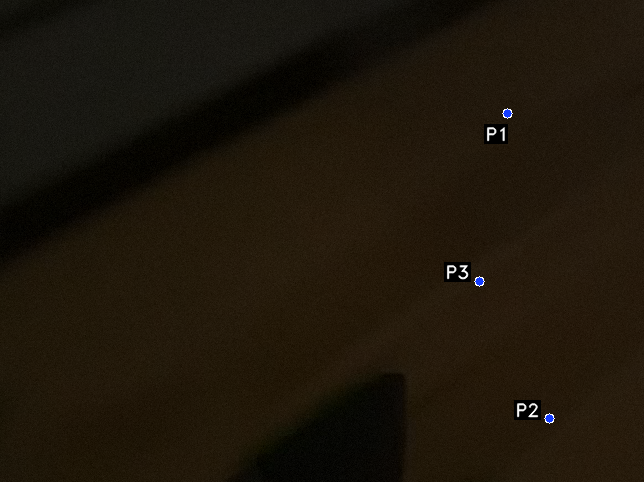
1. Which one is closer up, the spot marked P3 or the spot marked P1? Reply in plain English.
The spot marked P3 is nearer.
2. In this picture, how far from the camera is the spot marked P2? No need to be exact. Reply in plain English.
It's 341 millimeters away.
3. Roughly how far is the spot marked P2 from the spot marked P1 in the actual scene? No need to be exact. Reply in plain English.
About 206 millimeters.
